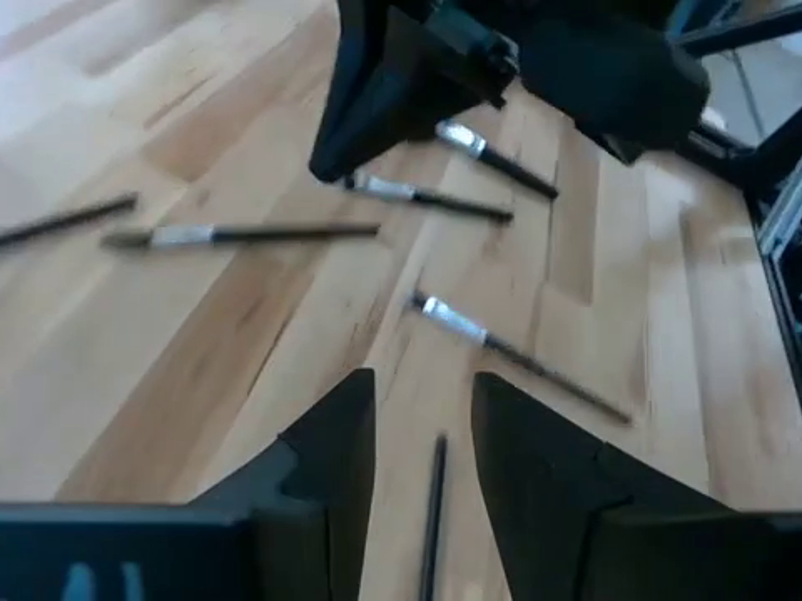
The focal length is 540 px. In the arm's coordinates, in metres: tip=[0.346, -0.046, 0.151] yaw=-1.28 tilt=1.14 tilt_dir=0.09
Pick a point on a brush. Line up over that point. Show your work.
Brush: pixel (435, 501)
Where the gripper would land: (266, 590)
Gap right in the picture ≈ 0.071 m
Gap up in the picture ≈ 0.043 m
Picture right, in the arm's axes = (cos(yaw), sin(yaw)) = (cos(-1.28), sin(-1.28)) = (0.287, -0.958)
Picture up, in the arm's axes = (-sin(yaw), cos(yaw)) = (0.958, 0.287)
Move = gap right × picture right + gap up × picture up = 0.071 × (0.287, -0.958) + 0.043 × (0.958, 0.287) = (0.062, -0.056) m
New position = tip + move = (0.346, -0.046) + (0.062, -0.056) = (0.408, -0.102) m
Length of the move = √(0.062² + (-0.056)²) = 0.084 m
Already lined up (within 0.02 m)? 0.084 ≥ 0.02, so no
